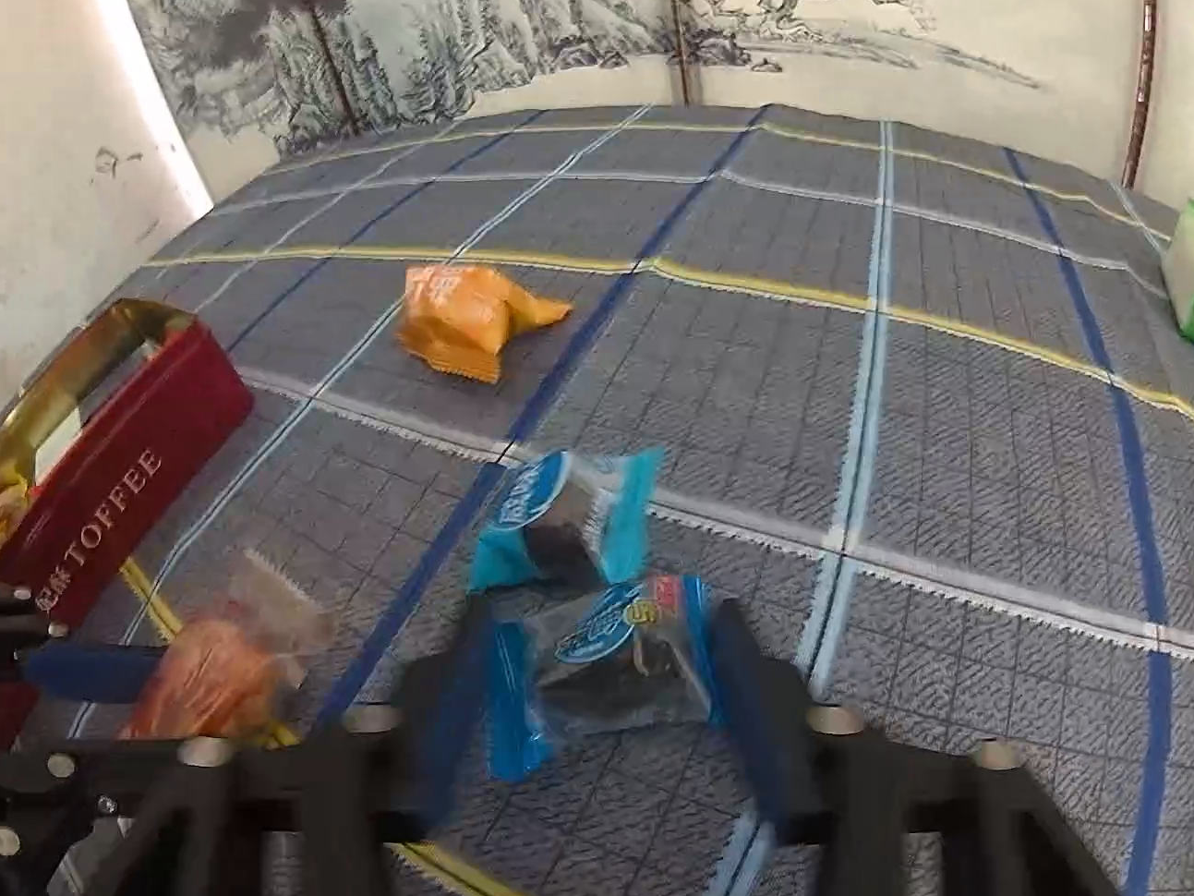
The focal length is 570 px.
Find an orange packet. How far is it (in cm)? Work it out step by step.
Position in the image: (461, 312)
Edges: (451, 372), (497, 272)
Span in the image = √((497 - 451)² + (372 - 272)²) = 110 px
Physical span ≈ 3.9 cm
Distance from the camera = focal length · physical span / span in the image = 570 · 3.9 / 110 = 20.2 cm
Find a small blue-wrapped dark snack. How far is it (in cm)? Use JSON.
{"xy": [621, 659], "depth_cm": 10.1}
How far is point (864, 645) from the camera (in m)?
0.118
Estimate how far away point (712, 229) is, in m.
0.253
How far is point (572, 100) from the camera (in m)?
0.578
